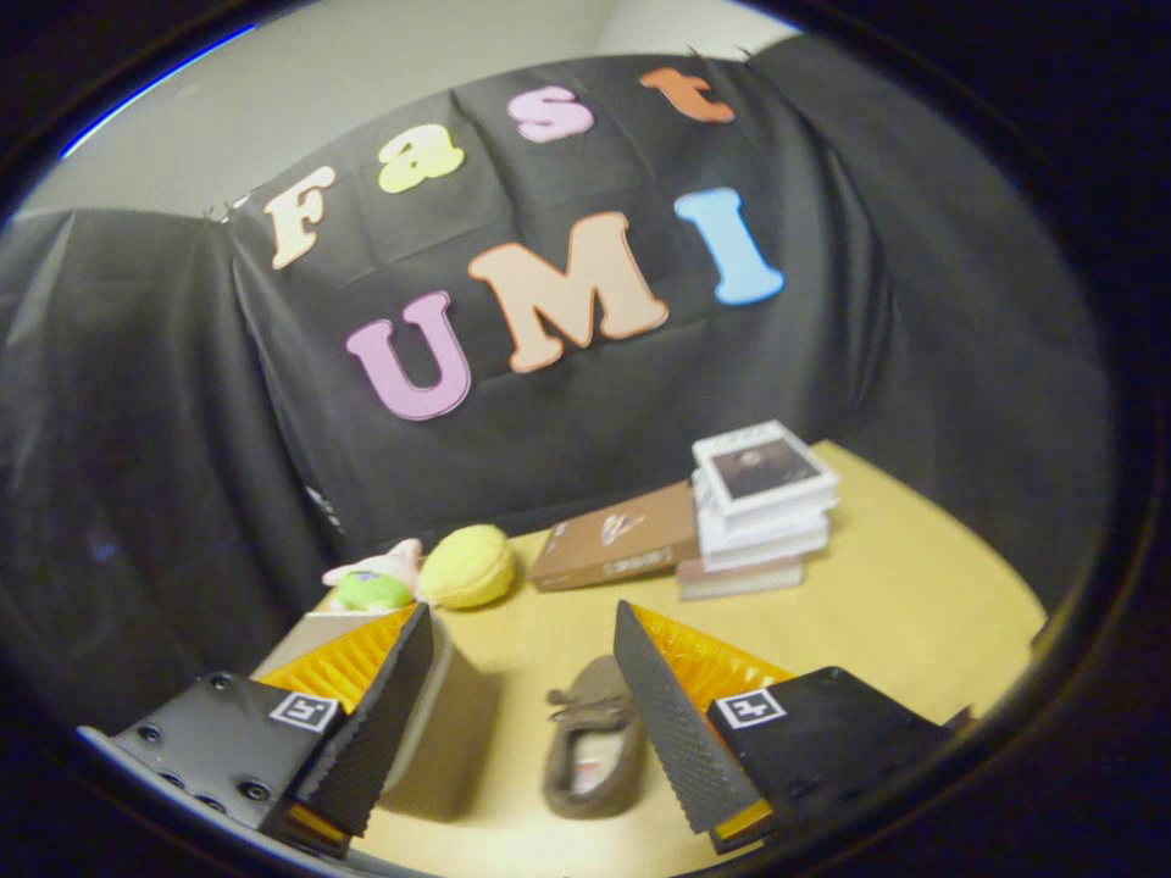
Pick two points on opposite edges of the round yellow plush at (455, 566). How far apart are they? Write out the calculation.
Actual size ≈ 15.2 cm
Endpoints: (422, 566), (514, 566)
Size in the image = 514 − 422 = 92 px
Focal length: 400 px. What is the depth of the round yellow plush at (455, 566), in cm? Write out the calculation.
Distance = focal length × actual size / size in the image = 400 × 15.2 / 92 = 66.1 cm
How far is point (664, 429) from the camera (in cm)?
88.0
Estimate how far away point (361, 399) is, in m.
1.02
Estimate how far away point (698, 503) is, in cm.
59.8
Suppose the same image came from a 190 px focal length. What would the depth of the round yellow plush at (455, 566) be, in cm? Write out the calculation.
Distance = focal length × actual size / size in the image = 190 × 15.2 / 92 = 31.4 cm
